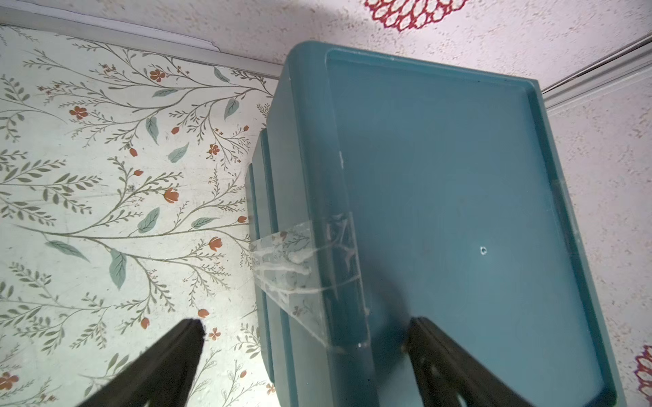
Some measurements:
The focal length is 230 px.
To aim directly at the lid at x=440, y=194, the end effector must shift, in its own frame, up.
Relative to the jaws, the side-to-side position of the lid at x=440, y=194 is 6.6 centimetres right.
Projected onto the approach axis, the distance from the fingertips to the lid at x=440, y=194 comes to 4.2 centimetres.
